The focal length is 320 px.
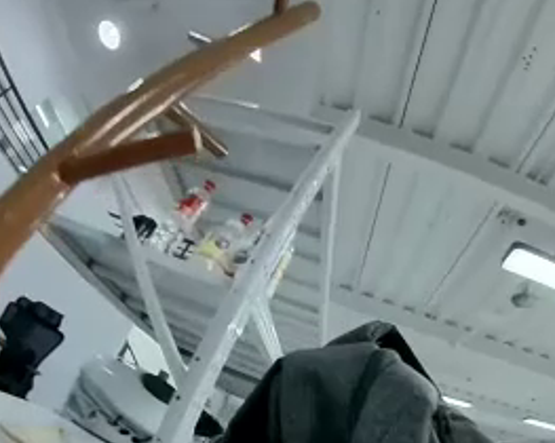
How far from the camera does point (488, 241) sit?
206.4 cm

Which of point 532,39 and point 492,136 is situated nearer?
point 532,39

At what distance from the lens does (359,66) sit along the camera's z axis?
1726mm

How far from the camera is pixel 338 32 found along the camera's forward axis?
1.640 m

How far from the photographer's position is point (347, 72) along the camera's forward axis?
5.863 feet

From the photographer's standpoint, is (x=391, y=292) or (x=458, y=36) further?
(x=391, y=292)

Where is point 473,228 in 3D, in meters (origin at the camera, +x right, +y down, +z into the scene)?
(1.416, -0.002, 2.062)

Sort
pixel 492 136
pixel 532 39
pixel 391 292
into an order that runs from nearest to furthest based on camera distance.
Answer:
pixel 532 39 → pixel 492 136 → pixel 391 292

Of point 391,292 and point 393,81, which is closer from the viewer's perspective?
point 393,81

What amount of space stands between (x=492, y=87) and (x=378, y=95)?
632 millimetres

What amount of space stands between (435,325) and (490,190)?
6.590 feet

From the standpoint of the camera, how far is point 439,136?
1.752 m

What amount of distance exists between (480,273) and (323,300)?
5.843 ft

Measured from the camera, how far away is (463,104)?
1550mm

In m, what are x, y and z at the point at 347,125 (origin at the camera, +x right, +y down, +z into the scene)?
(0.164, -0.244, 0.800)

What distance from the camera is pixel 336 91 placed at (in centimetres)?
190.8

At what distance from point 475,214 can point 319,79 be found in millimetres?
1364

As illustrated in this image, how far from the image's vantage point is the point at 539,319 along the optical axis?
2.293 meters

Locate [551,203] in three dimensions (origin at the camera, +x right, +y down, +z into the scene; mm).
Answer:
(1629, -206, 1508)

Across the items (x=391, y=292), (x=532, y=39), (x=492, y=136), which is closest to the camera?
(x=532, y=39)

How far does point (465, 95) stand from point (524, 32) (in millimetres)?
447

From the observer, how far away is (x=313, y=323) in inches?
69.98

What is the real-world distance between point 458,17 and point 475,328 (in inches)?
119.96
